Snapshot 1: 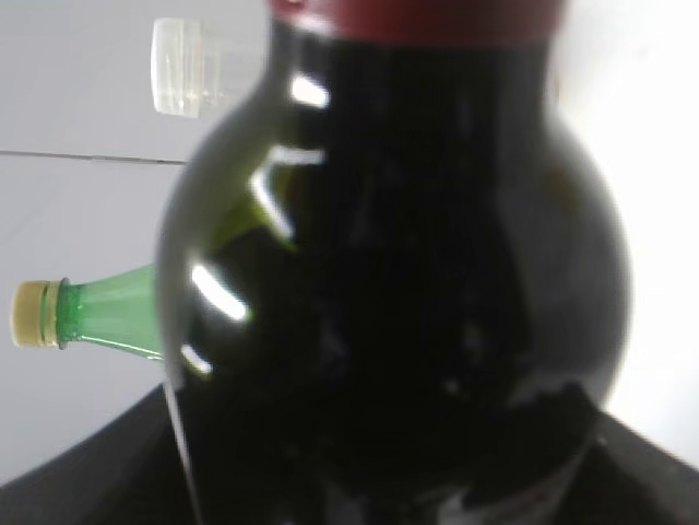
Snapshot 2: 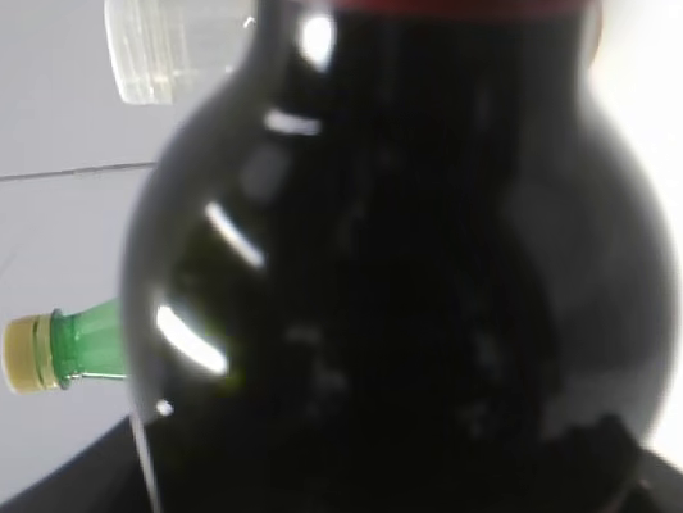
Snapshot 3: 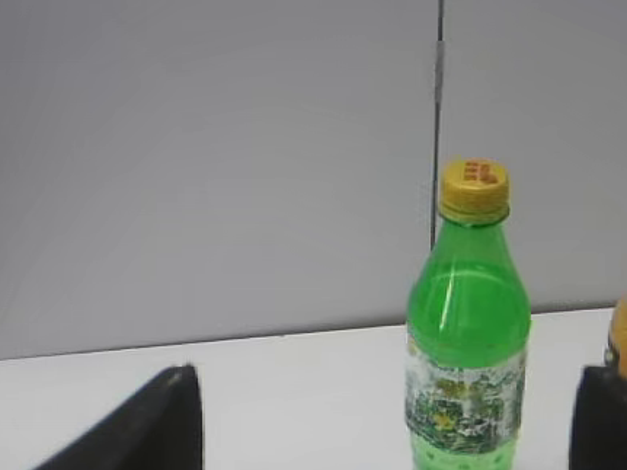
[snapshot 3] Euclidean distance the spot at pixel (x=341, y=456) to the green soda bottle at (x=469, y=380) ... 18.2 cm
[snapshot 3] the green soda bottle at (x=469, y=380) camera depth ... 34.1 cm
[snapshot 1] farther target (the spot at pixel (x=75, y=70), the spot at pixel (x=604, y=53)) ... the spot at pixel (x=75, y=70)
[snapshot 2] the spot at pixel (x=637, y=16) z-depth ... 21.7 cm
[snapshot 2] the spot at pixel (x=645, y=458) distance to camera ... 8.7 cm
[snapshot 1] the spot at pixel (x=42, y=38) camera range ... 37.8 cm
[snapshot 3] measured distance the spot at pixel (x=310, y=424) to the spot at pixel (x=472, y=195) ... 27.0 cm
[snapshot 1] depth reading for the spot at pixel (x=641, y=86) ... 20.5 cm
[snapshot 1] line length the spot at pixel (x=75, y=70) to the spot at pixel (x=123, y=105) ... 3.8 cm
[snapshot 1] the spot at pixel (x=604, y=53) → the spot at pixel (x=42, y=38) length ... 36.2 cm
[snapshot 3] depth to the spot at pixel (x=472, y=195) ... 31.2 cm
